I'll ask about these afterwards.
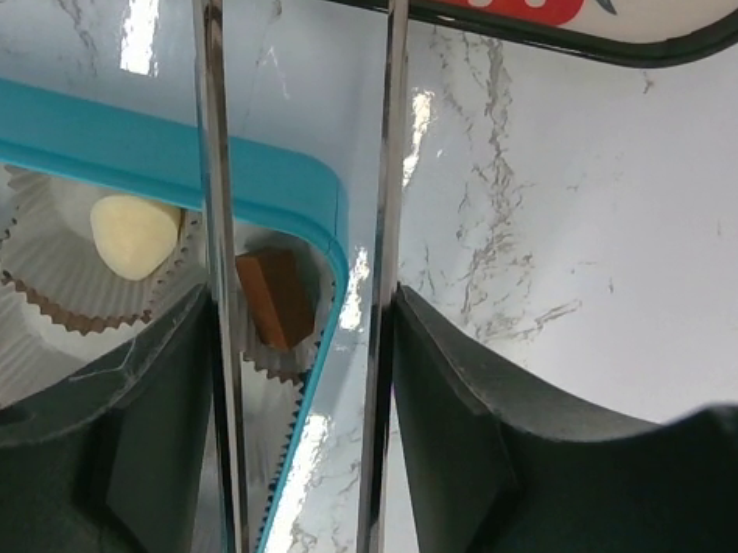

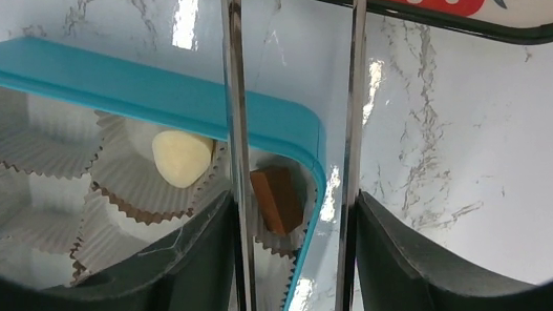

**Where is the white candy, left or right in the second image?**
Left

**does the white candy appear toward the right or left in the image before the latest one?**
Left

